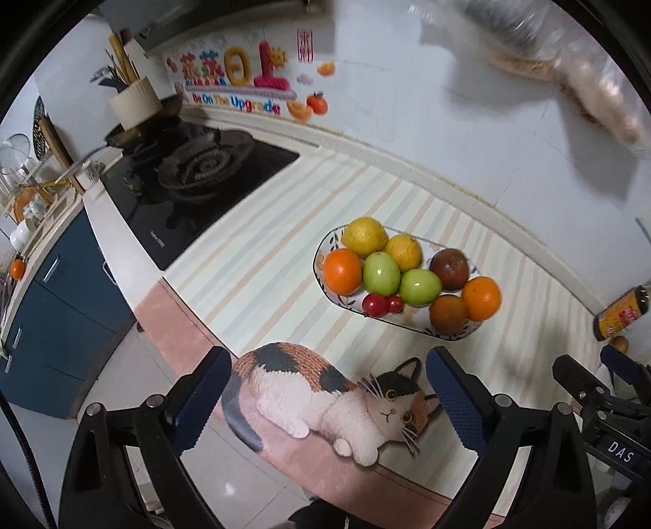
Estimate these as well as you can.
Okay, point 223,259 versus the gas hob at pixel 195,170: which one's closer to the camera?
point 223,259
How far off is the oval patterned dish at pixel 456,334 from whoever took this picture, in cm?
31.4 cm
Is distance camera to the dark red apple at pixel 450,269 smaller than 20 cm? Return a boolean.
false
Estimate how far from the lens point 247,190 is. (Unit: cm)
48.5 cm
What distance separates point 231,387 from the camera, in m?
0.303 m
